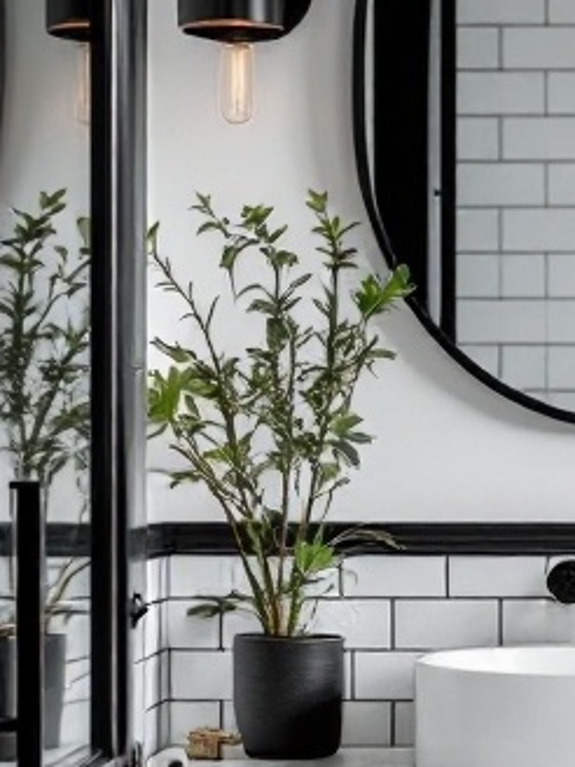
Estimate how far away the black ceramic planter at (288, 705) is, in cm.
277.7
